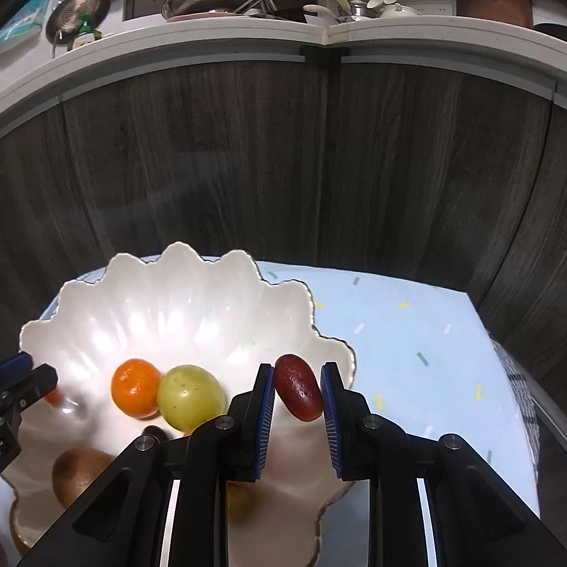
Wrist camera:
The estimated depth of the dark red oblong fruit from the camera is 11 cm.
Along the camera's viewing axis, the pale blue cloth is 25 cm out.
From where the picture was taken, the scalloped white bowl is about 23 cm away.
